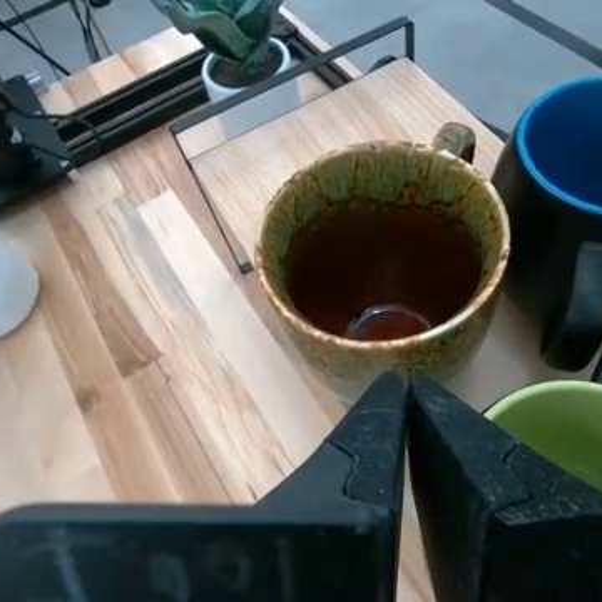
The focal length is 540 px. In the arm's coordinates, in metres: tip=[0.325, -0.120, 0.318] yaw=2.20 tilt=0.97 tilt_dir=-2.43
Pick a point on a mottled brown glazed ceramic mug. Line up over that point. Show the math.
Mottled brown glazed ceramic mug: pixel (383, 176)
Where the gripper would land: (428, 597)
Gap right in the picture ≈ -0.005 m
Gap up in the picture ≈ 0.139 m
Picture right, in the arm's axes = (cos(yaw), sin(yaw)) = (cos(2.20), sin(2.20)) = (-0.589, 0.808)
Picture up, in the arm's axes = (-sin(yaw), cos(yaw)) = (-0.808, -0.589)
Move = gap right × picture right + gap up × picture up = -0.005 × (-0.589, 0.808) + 0.139 × (-0.808, -0.589) = (-0.109, -0.086) m
Goal = tip + move = (0.325, -0.120) + (-0.109, -0.086) = (0.216, -0.206) m
Distance to move = √((-0.109)² + (-0.086)²) = 0.139 m
Lined up already (within 0.02 m)? 0.139 ≥ 0.02, so no
